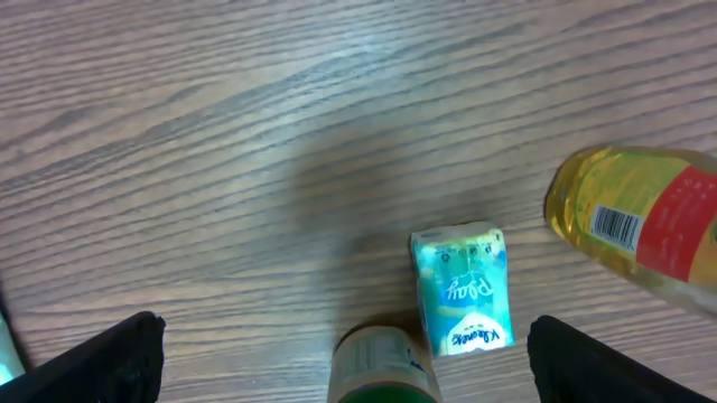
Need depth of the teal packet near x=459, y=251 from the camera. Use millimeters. 202 mm
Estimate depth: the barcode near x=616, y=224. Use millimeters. 165 mm
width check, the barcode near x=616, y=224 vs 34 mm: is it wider no
